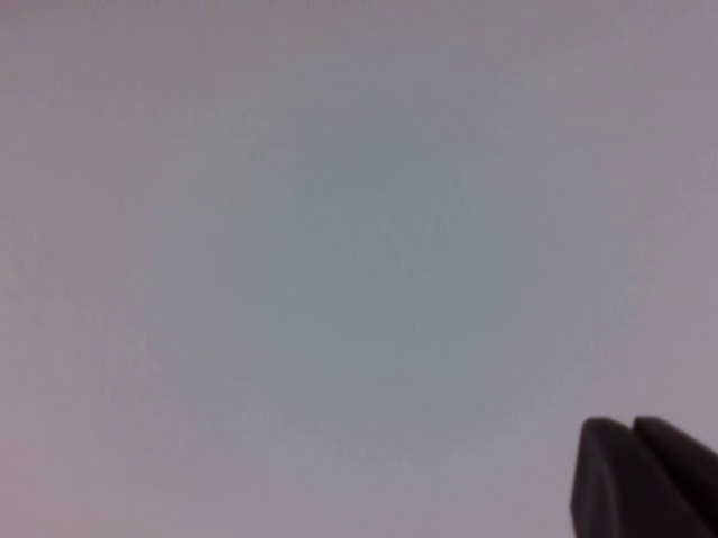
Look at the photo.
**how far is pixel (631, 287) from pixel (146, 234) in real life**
around 33.1 cm

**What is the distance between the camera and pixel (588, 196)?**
around 45.4 cm

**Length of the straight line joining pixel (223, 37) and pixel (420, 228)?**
around 18.7 cm

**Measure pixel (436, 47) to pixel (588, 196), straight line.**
around 14.2 cm

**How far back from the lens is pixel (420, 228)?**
around 46.0 cm

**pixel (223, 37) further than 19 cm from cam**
yes

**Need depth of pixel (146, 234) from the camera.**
around 47.2 cm

